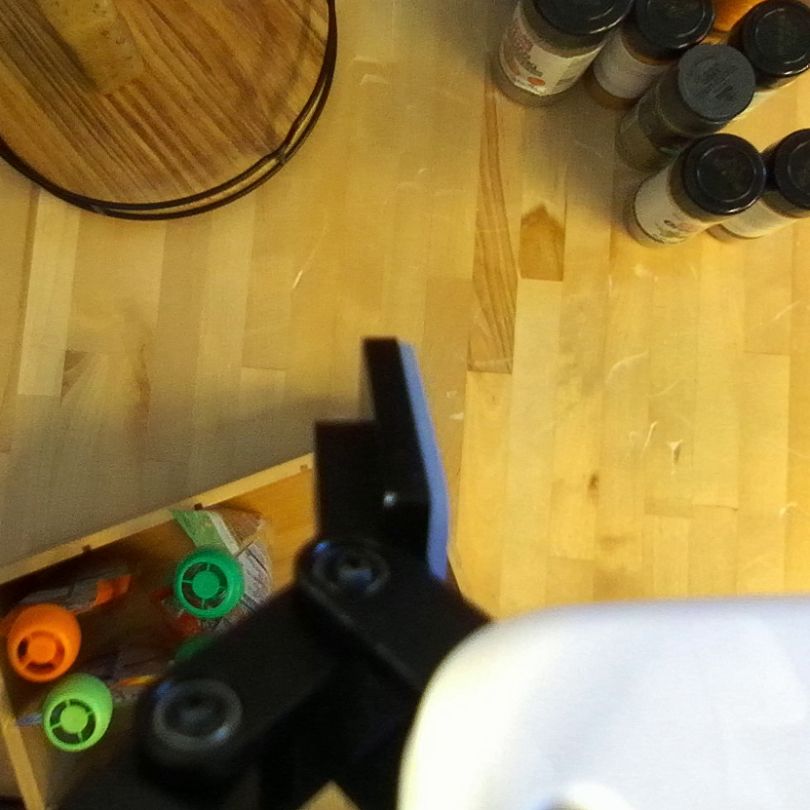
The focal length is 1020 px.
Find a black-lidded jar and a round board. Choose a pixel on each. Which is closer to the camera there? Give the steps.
Black-lidded jar: at (700, 95), depth ≈ 53.9 cm
Round board: at (154, 150), depth ≈ 64.0 cm
Comparison: 53.9 < 64.0
Closer to the camera: black-lidded jar
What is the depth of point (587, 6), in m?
0.53
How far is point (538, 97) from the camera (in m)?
0.63
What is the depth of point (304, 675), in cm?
10.0
